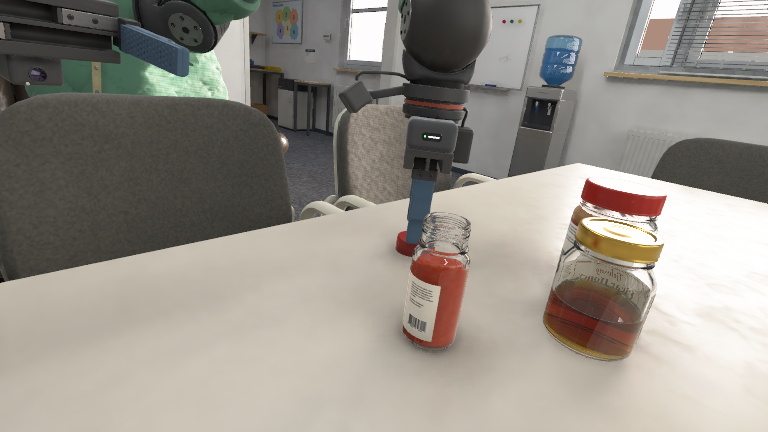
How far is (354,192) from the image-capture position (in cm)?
95.9

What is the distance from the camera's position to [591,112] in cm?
316.9

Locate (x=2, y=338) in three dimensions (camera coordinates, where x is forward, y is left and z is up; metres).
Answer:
(0.253, 0.258, -0.083)

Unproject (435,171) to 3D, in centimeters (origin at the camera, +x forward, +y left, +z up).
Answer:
(37.3, -5.1, 4.4)

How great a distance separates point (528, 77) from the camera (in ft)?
11.46

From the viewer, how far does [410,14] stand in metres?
0.34

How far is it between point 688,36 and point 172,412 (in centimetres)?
371.2

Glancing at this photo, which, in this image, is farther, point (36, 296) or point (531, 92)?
point (531, 92)

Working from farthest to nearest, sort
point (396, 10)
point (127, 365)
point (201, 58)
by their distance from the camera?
point (396, 10)
point (201, 58)
point (127, 365)

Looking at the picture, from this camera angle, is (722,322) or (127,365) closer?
(127,365)

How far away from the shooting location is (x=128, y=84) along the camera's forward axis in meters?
0.89

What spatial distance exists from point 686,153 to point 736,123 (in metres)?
2.01

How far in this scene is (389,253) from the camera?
438 millimetres

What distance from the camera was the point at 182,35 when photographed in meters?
0.88

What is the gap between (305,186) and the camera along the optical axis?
10.303 ft

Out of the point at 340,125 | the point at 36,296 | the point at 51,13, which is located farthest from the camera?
the point at 340,125

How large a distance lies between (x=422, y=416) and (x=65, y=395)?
0.21 meters

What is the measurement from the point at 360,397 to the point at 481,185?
625 mm

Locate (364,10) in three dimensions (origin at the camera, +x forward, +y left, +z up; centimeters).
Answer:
(496.7, 25.9, 272.5)

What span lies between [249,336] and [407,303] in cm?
12.1

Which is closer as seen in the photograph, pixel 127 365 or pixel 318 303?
pixel 127 365

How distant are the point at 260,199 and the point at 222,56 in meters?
2.41

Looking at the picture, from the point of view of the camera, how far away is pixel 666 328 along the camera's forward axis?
1.142 ft
